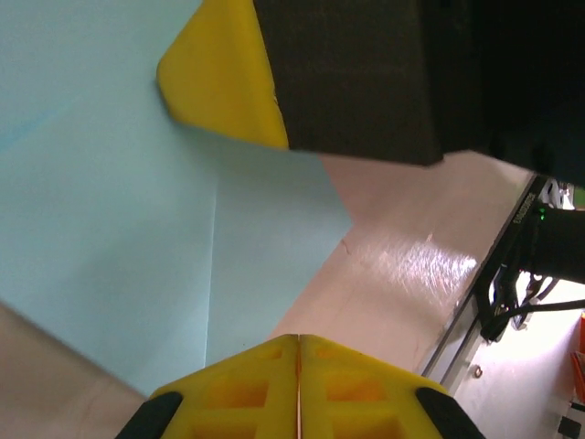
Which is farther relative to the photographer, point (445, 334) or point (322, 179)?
point (445, 334)

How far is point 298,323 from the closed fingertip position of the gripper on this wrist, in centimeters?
5.3

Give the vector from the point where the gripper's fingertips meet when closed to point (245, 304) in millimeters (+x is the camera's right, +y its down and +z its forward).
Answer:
(-18, -5, 32)

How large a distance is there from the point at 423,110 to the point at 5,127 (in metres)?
0.09

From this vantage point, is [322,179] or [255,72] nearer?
[255,72]

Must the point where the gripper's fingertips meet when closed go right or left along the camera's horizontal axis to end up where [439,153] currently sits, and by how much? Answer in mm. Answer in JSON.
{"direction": "right", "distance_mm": 29}

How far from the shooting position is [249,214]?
0.12 m

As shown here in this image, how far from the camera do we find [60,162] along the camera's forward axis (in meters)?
0.08

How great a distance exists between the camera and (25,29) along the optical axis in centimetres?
7.6

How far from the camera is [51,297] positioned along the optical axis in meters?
0.09

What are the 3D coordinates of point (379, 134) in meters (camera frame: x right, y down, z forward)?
(0.017, -0.017, 0.072)

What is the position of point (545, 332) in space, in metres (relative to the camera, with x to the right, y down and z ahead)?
(0.316, 0.142, 0.446)

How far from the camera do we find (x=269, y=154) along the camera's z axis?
12.4cm

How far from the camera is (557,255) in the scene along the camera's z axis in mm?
288

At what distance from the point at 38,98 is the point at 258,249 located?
0.07 metres

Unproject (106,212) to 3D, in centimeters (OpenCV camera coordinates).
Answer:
(-4.8, -0.2, 9.2)

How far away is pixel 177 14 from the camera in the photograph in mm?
97

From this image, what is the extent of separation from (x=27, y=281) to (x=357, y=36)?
0.293 ft

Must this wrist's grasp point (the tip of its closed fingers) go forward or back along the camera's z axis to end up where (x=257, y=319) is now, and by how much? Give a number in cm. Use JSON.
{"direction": "forward", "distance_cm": 3.7}

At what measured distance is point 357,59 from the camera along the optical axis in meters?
0.07

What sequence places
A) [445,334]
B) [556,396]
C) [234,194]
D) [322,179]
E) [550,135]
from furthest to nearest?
[556,396] → [445,334] → [322,179] → [234,194] → [550,135]

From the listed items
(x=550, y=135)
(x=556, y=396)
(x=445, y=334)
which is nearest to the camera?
(x=550, y=135)

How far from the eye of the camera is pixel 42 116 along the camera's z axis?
0.263ft

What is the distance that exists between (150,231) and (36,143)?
0.112ft

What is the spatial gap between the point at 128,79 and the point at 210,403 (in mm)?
79

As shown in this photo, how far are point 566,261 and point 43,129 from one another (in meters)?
0.35

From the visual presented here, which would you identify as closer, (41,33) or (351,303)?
(41,33)
